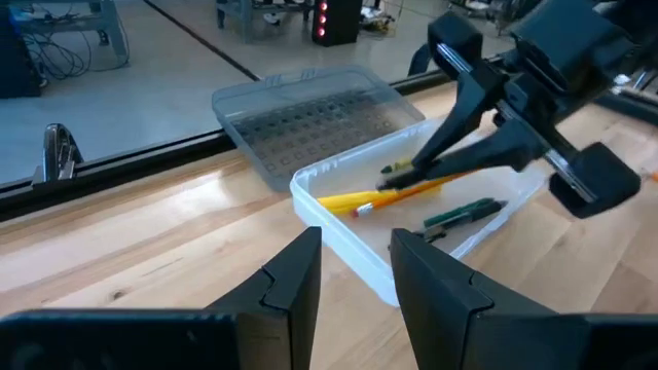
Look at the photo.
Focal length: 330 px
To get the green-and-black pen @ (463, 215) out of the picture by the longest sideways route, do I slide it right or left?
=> Left.
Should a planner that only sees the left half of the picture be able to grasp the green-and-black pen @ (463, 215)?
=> No.
